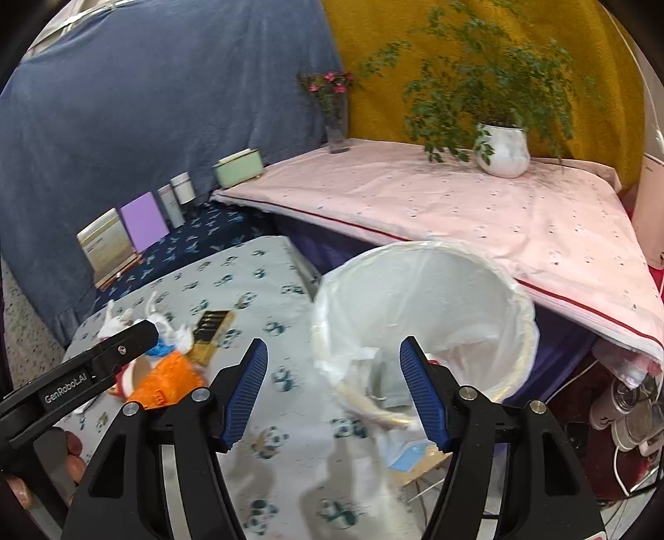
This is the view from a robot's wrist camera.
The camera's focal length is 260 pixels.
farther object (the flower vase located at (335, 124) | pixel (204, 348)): the flower vase located at (335, 124)
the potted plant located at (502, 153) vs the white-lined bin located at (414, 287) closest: the white-lined bin
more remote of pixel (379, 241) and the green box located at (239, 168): the green box located at (239, 168)
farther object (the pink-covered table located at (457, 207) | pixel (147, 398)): the pink-covered table located at (457, 207)
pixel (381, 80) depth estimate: 81 centimetres
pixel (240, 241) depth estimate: 84 centimetres
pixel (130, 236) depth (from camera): 80 centimetres
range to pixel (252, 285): 40 centimetres
